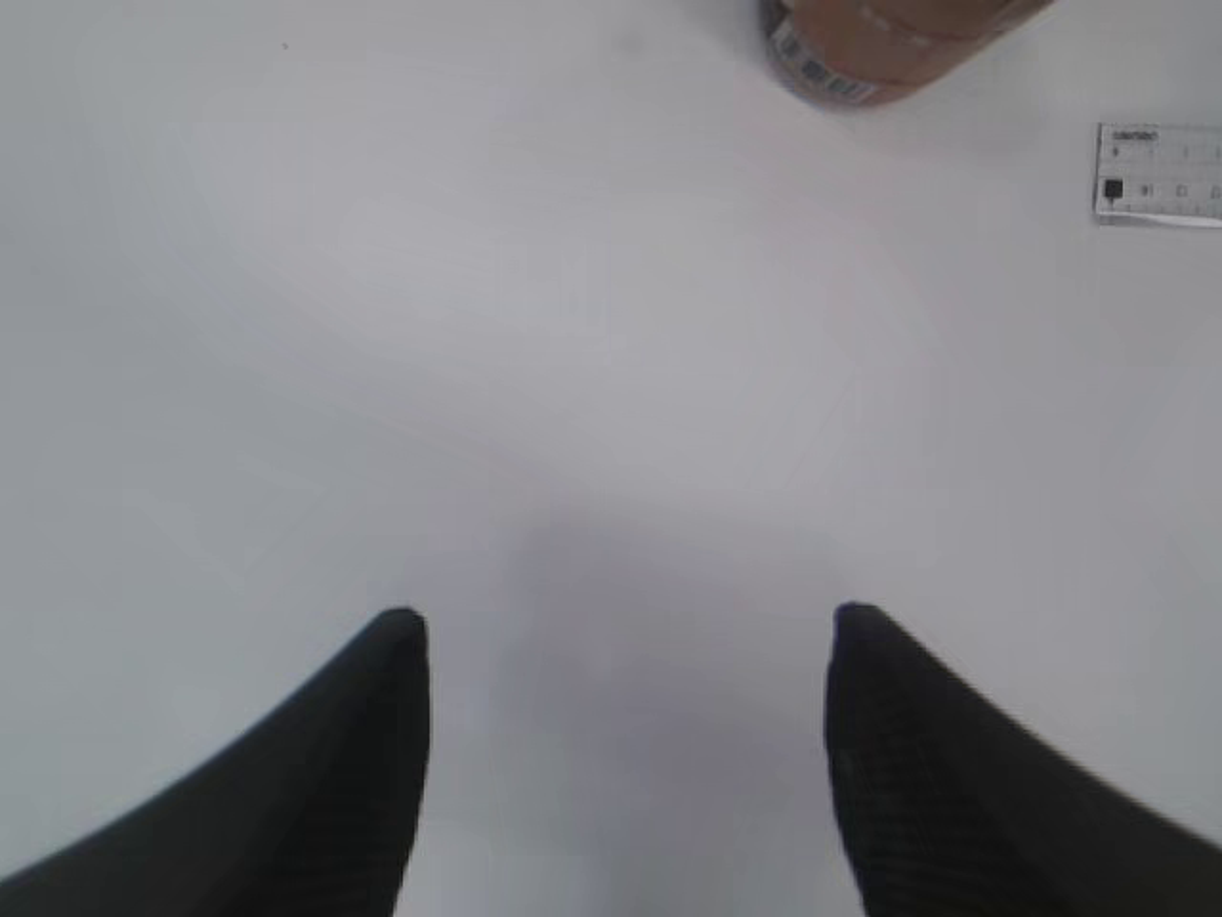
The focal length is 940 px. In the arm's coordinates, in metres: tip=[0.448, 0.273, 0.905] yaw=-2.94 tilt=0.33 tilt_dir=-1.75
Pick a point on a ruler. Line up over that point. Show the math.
Ruler: at (1159, 172)
Where the gripper would land: (558, 508)
Gap right in the image ≈ 0.173 m
Gap up in the image ≈ 0.097 m
Image right, in the arm's axes = (cos(yaw), sin(yaw)) = (cos(-2.94), sin(-2.94)) = (-0.980, -0.200)
Image up, in the arm's axes = (-sin(yaw), cos(yaw)) = (0.200, -0.980)
Move = gap right * image right + gap up * image up = 0.173 * (-0.980, -0.200) + 0.097 * (0.200, -0.980) = (-0.150, -0.130) m
Target = tip + move = (0.448, 0.273) + (-0.150, -0.130) = (0.298, 0.143) m
Distance to move = sqrt((-0.150)^2 + (-0.130)^2) = 0.198 m
Lined up before the move (within 0.02 m)? 0.198 >= 0.02, so no
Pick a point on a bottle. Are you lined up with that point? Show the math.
Bottle: at (846, 52)
Where the gripper would land: (558, 508)
Gap right in the image ≈ 0.064 m
Gap up in the image ≈ 0.113 m
Image right, in the arm's axes = (cos(yaw), sin(yaw)) = (cos(-2.94), sin(-2.94)) = (-0.980, -0.200)
Image up, in the arm's axes = (-sin(yaw), cos(yaw)) = (0.200, -0.980)
Move = gap right * image right + gap up * image up = 0.064 * (-0.980, -0.200) + 0.113 * (0.200, -0.980) = (-0.040, -0.124) m
Target = tip + move = (0.448, 0.273) + (-0.040, -0.124) = (0.408, 0.149) m
Distance to move = sqrt((-0.040)^2 + (-0.124)^2) = 0.130 m
Lined up (within 0.02 m)? 0.130 >= 0.02, so no
